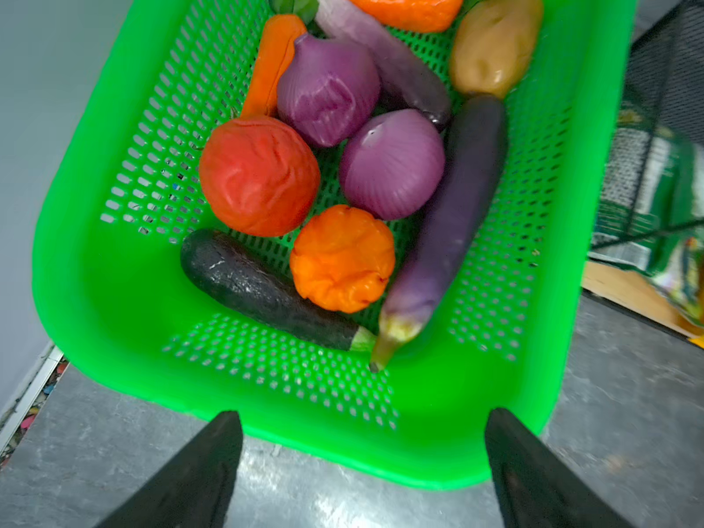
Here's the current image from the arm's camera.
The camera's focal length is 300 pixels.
Input: The green basket located at (81, 293) is how far from the camera in cm?
Output: approximately 14.7 cm
Input: What's the additional depth of the surface at (156, 184) compared with the surface at (556, 293) in cm?
Output: approximately 3.2 cm
Input: Calculate the distance from the green basket located at (81, 293) to the surface at (480, 60). Answer in cm.
Output: approximately 28.0 cm
Input: distance the surface at (156, 184) and the surface at (652, 224)
Answer in cm.
Output: approximately 32.2 cm
Input: Which one is closer up, the surface at (652, 224) or the surface at (60, 325)?
Output: the surface at (60, 325)
Input: please estimate depth for the surface at (627, 20)
Answer in cm.
Output: approximately 16.6 cm
Input: Estimate depth: the surface at (578, 465). Answer in cm.
Output: approximately 23.8 cm
